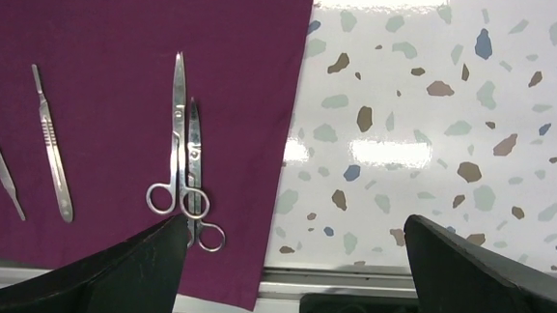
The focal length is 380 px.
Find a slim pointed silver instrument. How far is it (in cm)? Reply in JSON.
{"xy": [61, 186], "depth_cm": 32.9}
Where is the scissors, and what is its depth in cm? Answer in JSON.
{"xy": [191, 194], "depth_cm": 32.5}
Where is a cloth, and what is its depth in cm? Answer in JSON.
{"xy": [103, 14], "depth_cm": 28.6}
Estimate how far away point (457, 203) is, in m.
0.321
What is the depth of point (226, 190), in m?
0.325
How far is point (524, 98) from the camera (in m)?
0.292
